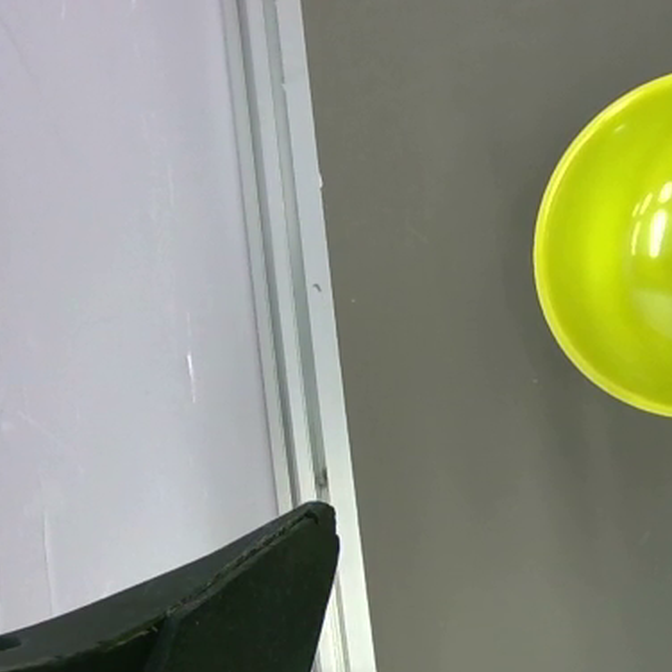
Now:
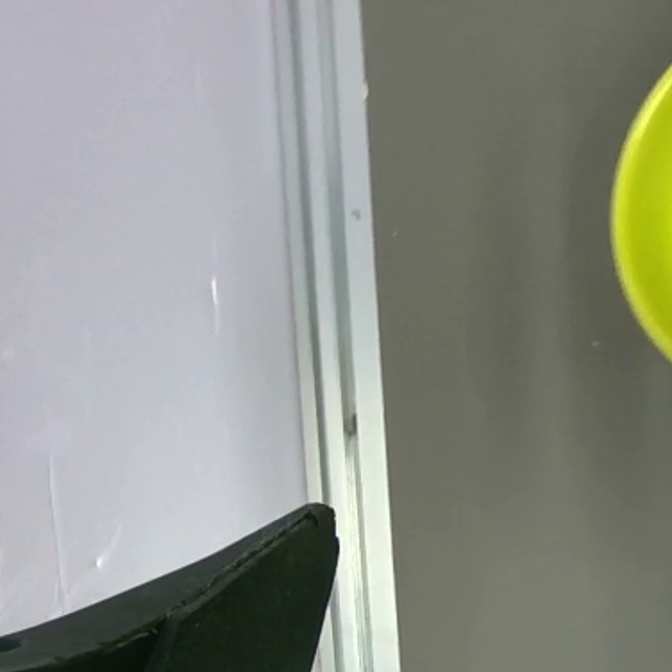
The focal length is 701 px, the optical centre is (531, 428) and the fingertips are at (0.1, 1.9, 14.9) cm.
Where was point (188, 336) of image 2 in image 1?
[167, 406]
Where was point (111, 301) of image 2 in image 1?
[97, 377]
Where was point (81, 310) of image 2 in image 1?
[70, 385]
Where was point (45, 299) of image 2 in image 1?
[38, 376]
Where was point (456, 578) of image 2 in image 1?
[427, 605]
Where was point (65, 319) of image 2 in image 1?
[56, 393]
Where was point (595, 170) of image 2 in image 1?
[521, 235]
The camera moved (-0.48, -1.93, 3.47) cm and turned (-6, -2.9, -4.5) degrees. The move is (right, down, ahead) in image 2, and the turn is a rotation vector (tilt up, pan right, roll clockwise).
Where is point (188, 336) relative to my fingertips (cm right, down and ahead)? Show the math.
In image 1: (167, 406)
Lens distortion: small
Corrected for the turn = (167, 406) rotated by (6, 2.9, 4.5) degrees = (213, 307)
Disparity in y = 307 - 336 = -29 px
Pixels from centre = 307 - 428 = -121 px
Depth = (focal length × move down - pixels from centre × move ahead) / disparity = (701 × (-1.93) - (-121) × 3.47) / (-29) = (-1352.93 - (-419.87)) / (-29) = -933.06 / (-29) = 32.2 cm
Right of the camera ≈ -15.9 cm
Down from the camera ≈ -4.2 cm
From the fingertips = (right, down, depth) - fingertips = (-15.9, -4.2, 32.2) - (0.1, 1.9, 14.9) = (-16.0, -6.1, 17.3) cm
Between the fingers? no
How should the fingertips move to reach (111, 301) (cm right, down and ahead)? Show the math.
In image 1: (97, 377)
Lens distortion: small
Corrected for the turn = (97, 377) rotated by (6, 2.9, 4.5) degrees = (146, 273)
Disparity in x = 146 - 111 = 35 px
Pixels from centre = 146 - 531 = -385 px
Depth = (focal length × move right - pixels from centre × move ahead) / disparity = (701 × (-0.48) - (-385) × 3.47) / 35 = (-336.48 - (-1335.95)) / 35 = 999.47 / 35 = 28.6 cm
Right of the camera ≈ -17.3 cm
Down from the camera ≈ -5.3 cm
From the fingertips = (right, down, depth) - fingertips = (-17.3, -5.3, 28.6) - (0.1, 1.9, 14.9) = (-17.4, -7.2, 13.7) cm
Between the fingers? no
